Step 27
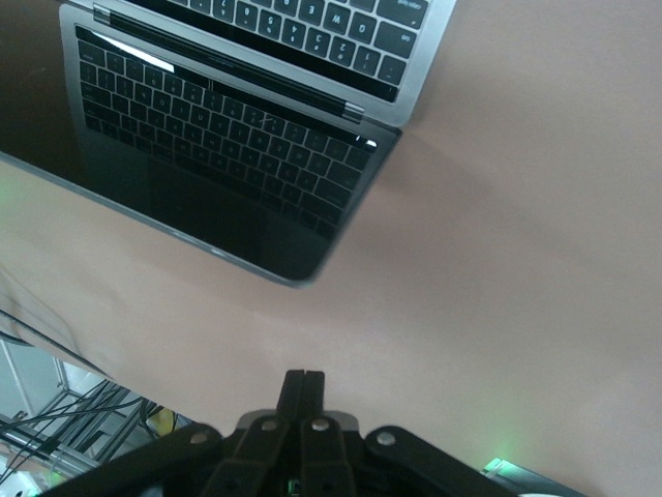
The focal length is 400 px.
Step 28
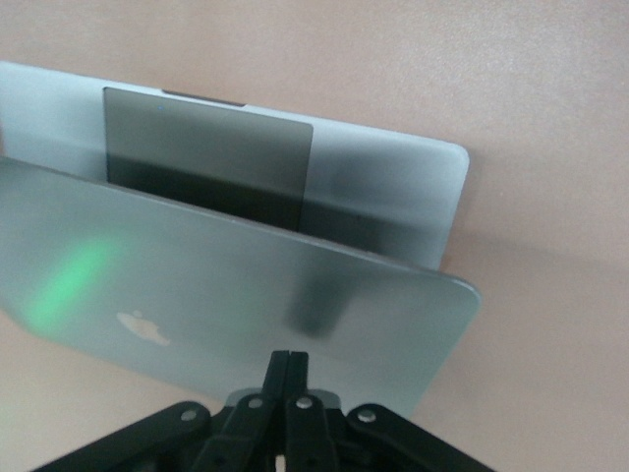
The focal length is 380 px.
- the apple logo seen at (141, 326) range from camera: 0.195 m
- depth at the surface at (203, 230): 0.148 m
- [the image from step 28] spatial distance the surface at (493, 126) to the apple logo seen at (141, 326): 0.208 m
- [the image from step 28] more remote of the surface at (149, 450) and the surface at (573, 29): the surface at (573, 29)
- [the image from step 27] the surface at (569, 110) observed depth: 0.263 m
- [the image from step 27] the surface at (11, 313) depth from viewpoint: 0.647 m
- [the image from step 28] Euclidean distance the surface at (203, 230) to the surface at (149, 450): 0.077 m
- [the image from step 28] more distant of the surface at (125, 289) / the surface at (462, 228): the surface at (462, 228)
